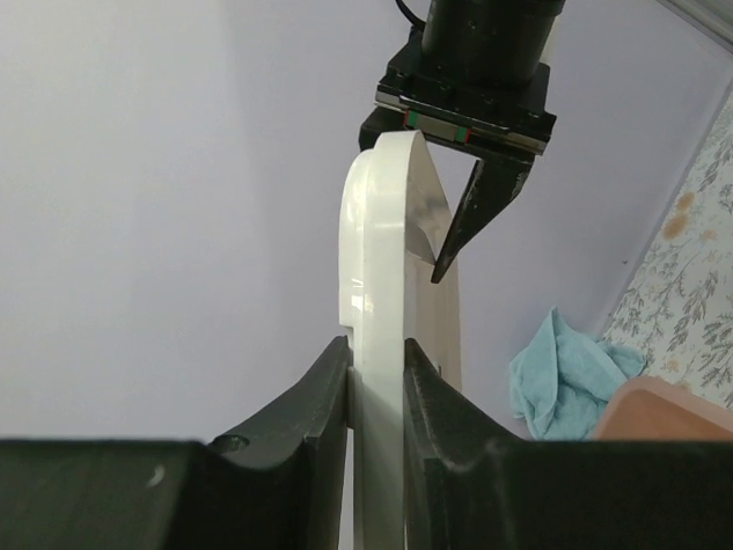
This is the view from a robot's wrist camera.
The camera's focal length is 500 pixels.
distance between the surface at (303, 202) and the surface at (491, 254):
27.2 cm.
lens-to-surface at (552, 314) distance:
68.7 cm.
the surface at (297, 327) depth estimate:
68.7 cm.
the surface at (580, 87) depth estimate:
70.3 cm.
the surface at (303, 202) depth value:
67.9 cm.
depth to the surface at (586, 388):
61.1 cm.
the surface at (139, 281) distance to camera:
66.6 cm.
